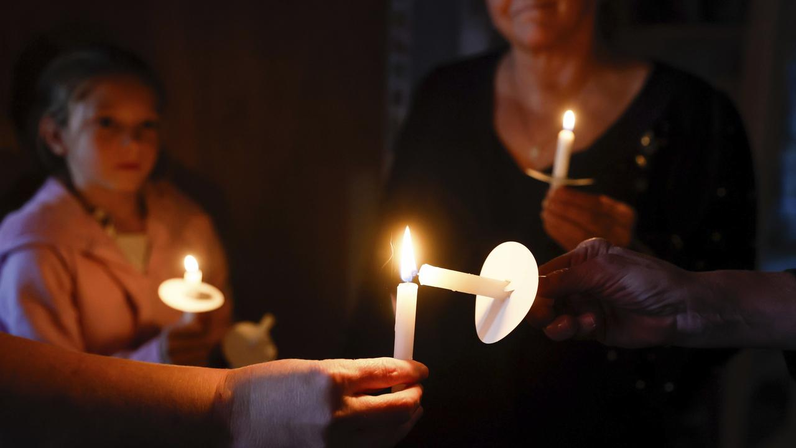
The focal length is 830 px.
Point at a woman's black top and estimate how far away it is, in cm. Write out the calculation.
Location: (500, 206)
Opposite edges: (440, 445), (682, 73)
Apparent size = √((682 − 440)² + (445 − 73)²) = 444 px
Actual size ≈ 57.7 cm
Depth = focal length × actual size / apparent size = 830 × 57.7 / 444 = 107.9 cm
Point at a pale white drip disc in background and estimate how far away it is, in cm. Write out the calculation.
Location: (519, 298)
Opposite edges: (490, 343), (520, 244)
Apparent size = √((520 − 490)² + (343 − 244)²) = 103 px
Actual size ≈ 9.1 cm
Depth = focal length × actual size / apparent size = 830 × 9.1 / 103 = 73.3 cm
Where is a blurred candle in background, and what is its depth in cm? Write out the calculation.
Location: (563, 149)
Opposite edges: (556, 186), (571, 111)
Apparent size = √((571 − 556)² + (186 − 111)²) = 76 px
Actual size ≈ 8.6 cm
Depth = focal length × actual size / apparent size = 830 × 8.6 / 76 = 93.9 cm
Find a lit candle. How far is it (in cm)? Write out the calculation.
Location: (406, 302)
Opposite edges: (404, 358), (408, 226)
Apparent size = √((408 − 404)² + (358 − 226)²) = 132 px
Actual size ≈ 11.3 cm
Depth = focal length × actual size / apparent size = 830 × 11.3 / 132 = 71.1 cm
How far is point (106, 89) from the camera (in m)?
1.065
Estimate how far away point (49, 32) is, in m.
1.153
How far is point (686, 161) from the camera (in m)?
1.089
